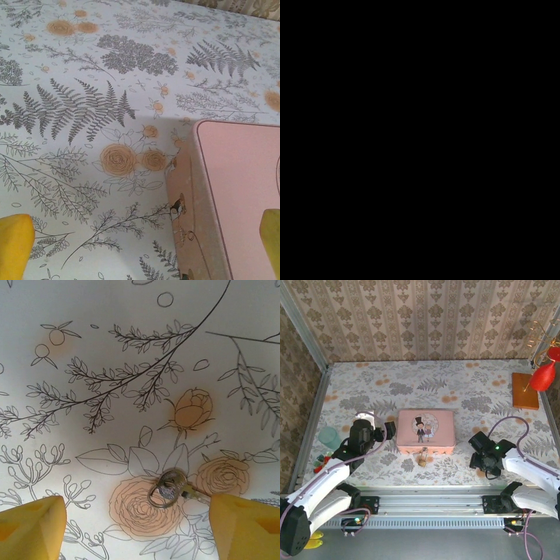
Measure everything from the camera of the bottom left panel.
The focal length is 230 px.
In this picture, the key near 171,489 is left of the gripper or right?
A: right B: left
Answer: A
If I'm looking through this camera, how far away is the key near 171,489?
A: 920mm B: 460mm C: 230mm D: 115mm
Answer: D
